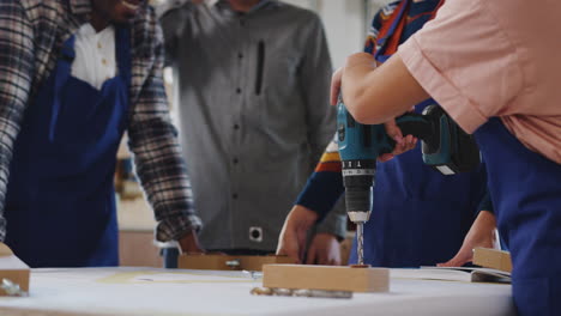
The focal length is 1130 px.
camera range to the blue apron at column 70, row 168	2.58 m.
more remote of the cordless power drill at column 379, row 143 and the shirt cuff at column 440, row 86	The cordless power drill.
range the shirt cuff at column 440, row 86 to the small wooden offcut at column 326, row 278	0.33 m.
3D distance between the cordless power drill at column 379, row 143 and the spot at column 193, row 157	1.42 m.
